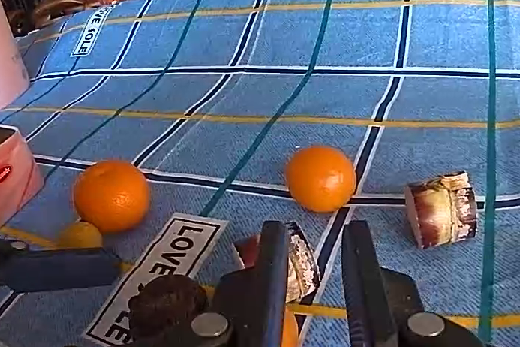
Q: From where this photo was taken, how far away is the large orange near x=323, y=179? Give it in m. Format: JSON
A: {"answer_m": 0.237}
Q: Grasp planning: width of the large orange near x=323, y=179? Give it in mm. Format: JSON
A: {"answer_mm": 37}
